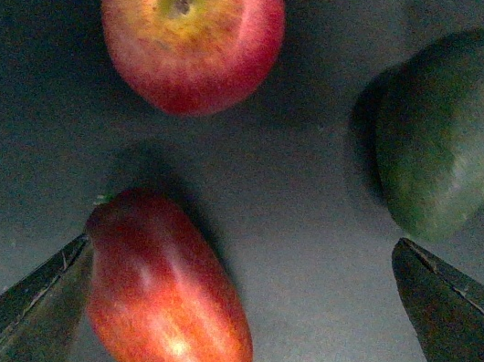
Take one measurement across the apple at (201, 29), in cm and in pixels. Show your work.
Actual size ≈ 7.4 cm
Edge pixels: (103, 29), (284, 29)
Size in pixels = 284 - 103 = 181 px
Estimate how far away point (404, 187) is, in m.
0.160
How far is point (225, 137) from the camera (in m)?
0.198
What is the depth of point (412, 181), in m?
0.156
